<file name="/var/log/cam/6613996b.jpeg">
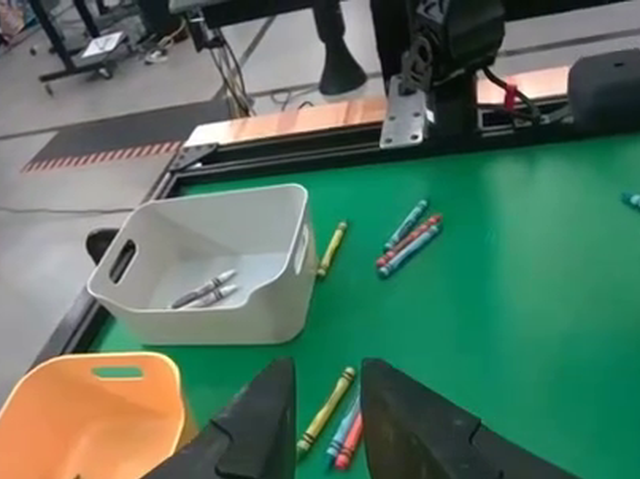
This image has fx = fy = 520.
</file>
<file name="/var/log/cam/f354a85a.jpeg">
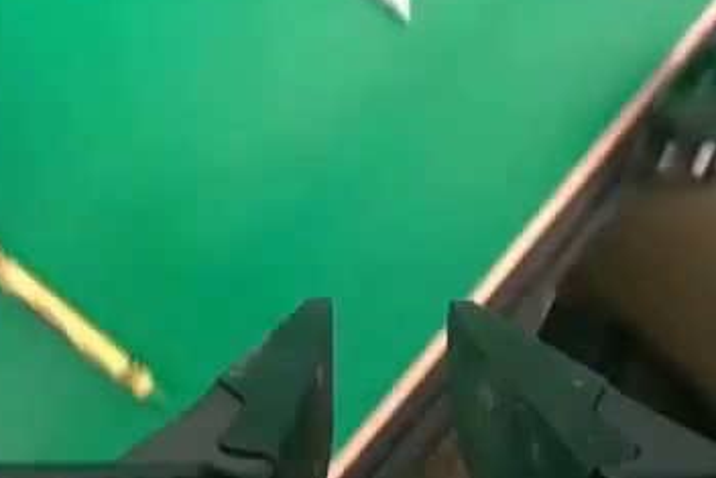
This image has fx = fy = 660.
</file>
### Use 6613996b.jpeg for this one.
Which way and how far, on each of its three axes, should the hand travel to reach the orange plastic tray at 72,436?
189 millimeters to the left, 209 millimeters down and 268 millimeters forward.

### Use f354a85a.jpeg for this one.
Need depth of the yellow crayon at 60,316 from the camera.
239 millimeters.

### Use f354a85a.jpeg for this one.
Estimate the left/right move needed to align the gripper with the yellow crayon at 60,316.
110 millimeters to the left.

